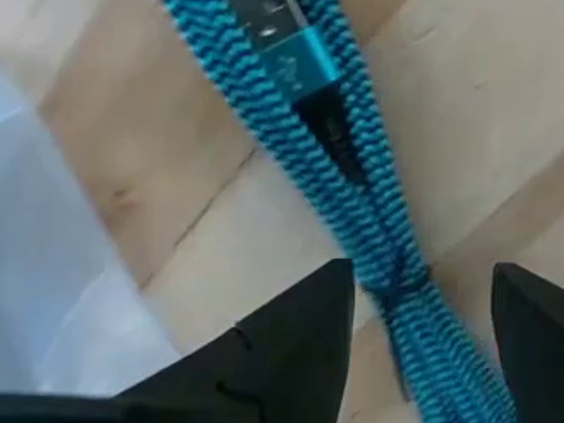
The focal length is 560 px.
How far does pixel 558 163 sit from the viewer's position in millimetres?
108

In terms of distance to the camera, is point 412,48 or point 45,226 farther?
point 45,226

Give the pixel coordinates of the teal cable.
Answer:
(316, 115)

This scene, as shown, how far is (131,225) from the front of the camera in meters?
0.132

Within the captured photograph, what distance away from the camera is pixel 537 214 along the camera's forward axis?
0.375ft

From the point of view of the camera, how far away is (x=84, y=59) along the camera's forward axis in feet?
0.374

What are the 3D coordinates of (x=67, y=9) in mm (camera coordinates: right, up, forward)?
(-40, 38, 109)

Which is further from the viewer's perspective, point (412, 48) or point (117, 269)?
point (117, 269)

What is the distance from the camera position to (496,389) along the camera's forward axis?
130 mm

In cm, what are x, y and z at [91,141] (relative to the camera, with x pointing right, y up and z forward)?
(-3.9, 1.5, 12.3)

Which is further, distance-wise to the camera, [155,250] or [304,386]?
[155,250]

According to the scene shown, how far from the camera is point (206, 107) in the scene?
115 mm

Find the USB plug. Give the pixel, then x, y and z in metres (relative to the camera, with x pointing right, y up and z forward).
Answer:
(261, 7), at (-0.003, 0.035, 0.095)

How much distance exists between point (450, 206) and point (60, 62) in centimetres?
8.5

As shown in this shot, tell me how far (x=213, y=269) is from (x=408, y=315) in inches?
1.84

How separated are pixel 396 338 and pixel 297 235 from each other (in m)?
0.033

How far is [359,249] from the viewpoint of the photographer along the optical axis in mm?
114

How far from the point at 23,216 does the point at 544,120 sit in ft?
0.380

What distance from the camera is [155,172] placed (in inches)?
4.88
